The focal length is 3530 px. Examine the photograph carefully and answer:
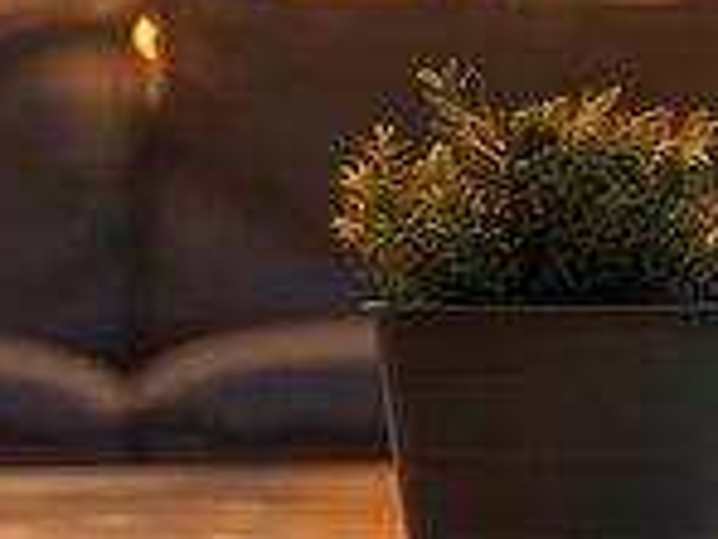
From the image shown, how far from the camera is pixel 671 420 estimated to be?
1617 millimetres

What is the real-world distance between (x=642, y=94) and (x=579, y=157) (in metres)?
2.06

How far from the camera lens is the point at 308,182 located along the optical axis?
366cm

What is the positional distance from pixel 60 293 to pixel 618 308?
212 cm

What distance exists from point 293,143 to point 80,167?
0.23 m

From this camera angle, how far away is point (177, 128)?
374 centimetres

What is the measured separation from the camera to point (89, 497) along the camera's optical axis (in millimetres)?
2149

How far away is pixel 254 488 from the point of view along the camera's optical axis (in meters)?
2.24

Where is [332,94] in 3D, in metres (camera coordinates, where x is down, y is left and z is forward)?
(-0.18, 0.03, 3.70)

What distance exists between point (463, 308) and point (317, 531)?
0.40 m

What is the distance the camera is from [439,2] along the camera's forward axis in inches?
149

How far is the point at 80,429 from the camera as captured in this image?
3.07 m

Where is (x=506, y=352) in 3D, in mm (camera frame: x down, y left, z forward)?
(37, -67, 1605)

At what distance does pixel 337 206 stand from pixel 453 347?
6.67ft

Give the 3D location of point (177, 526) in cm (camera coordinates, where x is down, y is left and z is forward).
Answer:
(14, 10, 198)

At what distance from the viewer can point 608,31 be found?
3.72 m

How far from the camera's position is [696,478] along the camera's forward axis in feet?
5.37

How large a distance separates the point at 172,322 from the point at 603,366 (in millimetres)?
2073
